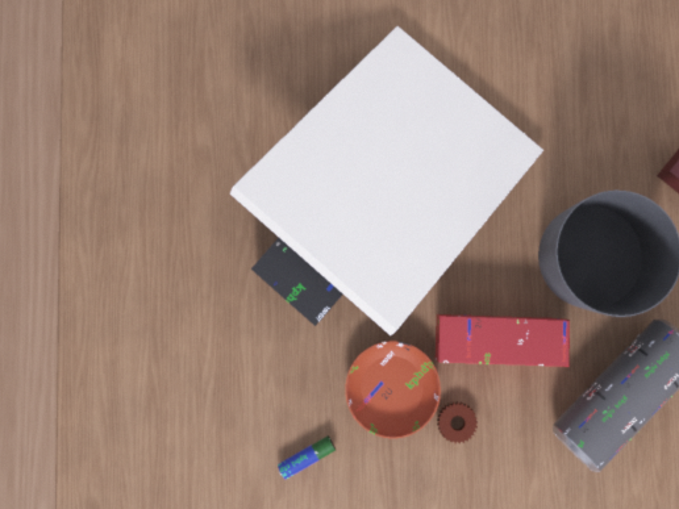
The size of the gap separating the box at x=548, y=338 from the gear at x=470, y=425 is 3.6 cm.
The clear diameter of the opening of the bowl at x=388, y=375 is 7.9 cm.
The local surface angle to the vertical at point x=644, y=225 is 3°.
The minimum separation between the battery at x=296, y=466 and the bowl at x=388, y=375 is 2.9 cm.
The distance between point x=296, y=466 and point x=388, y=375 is 10.9 cm.
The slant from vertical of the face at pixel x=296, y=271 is 90°.
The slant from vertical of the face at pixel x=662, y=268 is 2°.
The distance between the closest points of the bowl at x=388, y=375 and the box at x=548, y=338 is 0.4 cm.
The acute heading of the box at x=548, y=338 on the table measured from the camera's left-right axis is 2°.
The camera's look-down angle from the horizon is 88°.
